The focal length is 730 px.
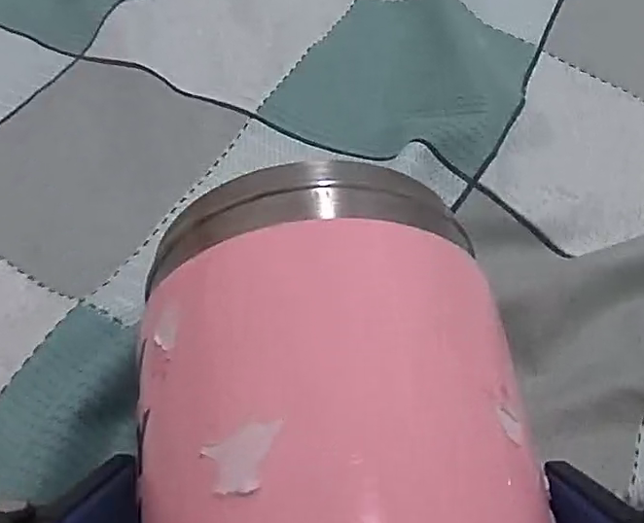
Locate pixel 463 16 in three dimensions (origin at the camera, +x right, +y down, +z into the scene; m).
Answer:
(0.062, -0.109, 0.307)

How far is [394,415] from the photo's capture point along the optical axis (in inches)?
4.46

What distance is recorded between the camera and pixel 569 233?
0.767 ft

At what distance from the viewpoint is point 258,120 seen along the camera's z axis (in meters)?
0.278

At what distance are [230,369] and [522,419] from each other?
0.181 ft

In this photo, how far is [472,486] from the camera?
0.359 feet

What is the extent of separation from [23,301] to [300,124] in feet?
0.397

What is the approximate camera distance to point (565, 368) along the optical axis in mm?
202

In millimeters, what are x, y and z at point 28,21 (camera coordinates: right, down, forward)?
(-145, -120, 328)

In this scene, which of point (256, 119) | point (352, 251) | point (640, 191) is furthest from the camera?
point (256, 119)

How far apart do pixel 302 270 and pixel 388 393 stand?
28 millimetres

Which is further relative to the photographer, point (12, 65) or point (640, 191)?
point (12, 65)

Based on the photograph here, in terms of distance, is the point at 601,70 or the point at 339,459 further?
the point at 601,70

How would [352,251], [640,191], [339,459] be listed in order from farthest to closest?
[640,191], [352,251], [339,459]

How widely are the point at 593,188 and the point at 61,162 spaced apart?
0.198 meters

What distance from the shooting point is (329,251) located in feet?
0.435

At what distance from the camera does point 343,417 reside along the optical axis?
4.43 inches

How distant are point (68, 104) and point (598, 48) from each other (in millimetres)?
235

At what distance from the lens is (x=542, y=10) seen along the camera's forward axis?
0.325 metres

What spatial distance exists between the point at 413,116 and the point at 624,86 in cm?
10.4

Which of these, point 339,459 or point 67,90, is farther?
point 67,90

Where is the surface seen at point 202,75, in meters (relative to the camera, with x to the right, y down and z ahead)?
(-0.050, -0.078, 0.296)

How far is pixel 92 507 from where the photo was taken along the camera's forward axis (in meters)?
0.118
